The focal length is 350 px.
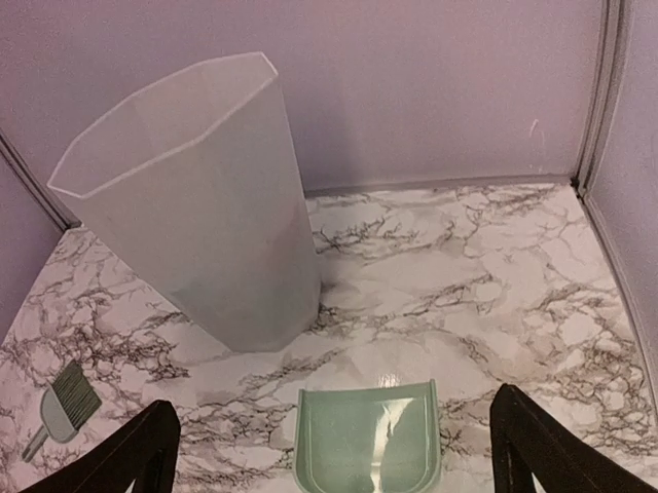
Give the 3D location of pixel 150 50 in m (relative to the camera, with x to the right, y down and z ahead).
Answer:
(-0.261, -0.297, 0.446)

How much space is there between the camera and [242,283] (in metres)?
0.295

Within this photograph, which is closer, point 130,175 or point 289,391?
point 130,175

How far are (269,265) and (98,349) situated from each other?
38.6cm

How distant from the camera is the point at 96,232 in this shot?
0.233 meters

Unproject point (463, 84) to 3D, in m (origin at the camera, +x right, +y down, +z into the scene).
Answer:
(0.198, -0.222, 0.434)

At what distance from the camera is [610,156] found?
1.357ft

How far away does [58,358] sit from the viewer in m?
0.478

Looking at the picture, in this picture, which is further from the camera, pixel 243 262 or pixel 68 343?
pixel 68 343

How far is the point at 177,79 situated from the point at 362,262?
327 mm

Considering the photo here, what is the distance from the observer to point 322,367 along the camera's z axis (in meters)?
0.388

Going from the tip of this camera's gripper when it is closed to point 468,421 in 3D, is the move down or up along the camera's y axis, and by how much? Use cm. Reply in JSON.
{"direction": "down", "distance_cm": 12.7}

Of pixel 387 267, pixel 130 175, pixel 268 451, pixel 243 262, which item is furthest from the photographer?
pixel 387 267

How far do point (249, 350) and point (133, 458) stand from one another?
0.357 m

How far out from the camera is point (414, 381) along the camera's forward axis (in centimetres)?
35.0

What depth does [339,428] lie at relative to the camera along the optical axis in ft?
1.097

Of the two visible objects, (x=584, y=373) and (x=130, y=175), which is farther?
(x=584, y=373)

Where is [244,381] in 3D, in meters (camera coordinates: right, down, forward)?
(-0.091, 0.164, 0.395)

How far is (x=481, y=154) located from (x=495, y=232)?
0.137m

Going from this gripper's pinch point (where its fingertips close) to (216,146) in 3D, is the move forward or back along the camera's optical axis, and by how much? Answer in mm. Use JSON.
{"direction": "forward", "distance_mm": 113}

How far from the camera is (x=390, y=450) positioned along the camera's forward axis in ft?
1.007

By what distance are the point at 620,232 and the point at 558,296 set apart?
6.74 inches

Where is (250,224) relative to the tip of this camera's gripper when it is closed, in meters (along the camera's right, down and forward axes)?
(-0.054, -0.067, 0.169)

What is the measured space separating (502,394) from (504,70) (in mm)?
468

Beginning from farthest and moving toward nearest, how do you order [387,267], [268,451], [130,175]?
[387,267] > [268,451] > [130,175]

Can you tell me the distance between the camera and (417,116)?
19.13 inches

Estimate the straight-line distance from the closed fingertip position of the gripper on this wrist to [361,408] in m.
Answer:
0.282
